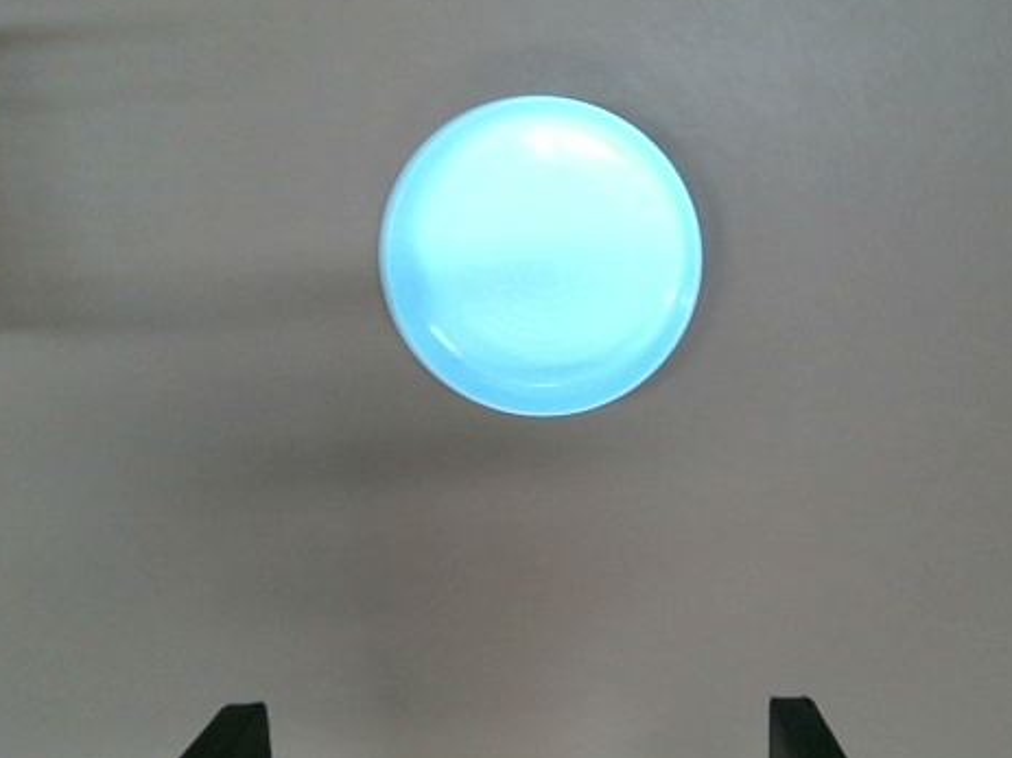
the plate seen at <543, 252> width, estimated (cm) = 19.0
